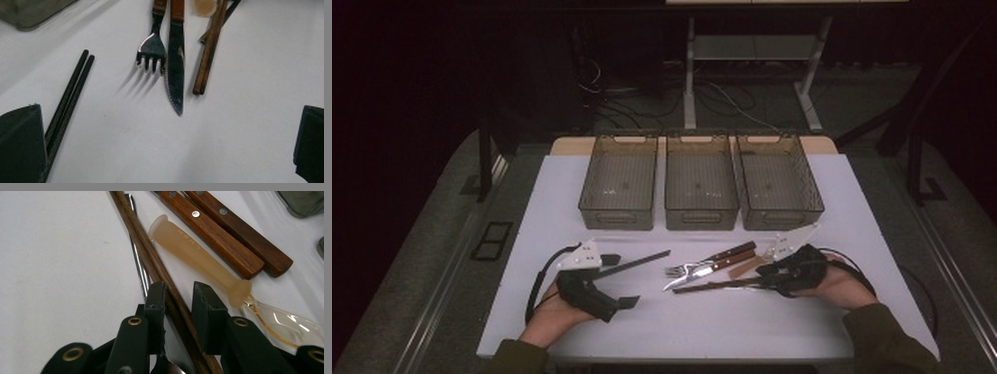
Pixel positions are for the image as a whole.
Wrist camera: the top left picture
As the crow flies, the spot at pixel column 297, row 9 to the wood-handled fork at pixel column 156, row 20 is 0.187 metres.
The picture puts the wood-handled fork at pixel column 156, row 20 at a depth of 0.239 metres.
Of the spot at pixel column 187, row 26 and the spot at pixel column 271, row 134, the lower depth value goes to the spot at pixel column 271, row 134.
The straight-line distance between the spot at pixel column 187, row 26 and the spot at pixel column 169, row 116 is 0.111 metres.
